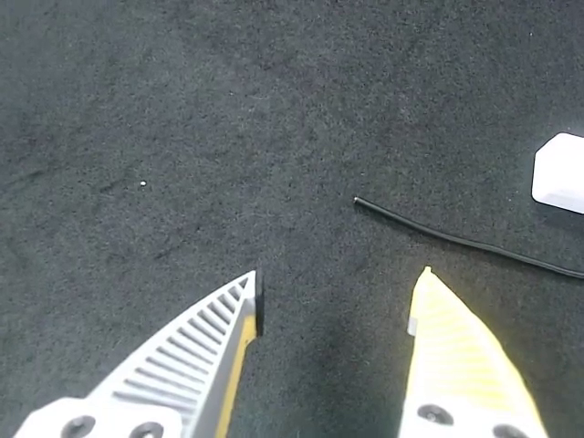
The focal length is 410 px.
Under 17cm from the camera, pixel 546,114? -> no
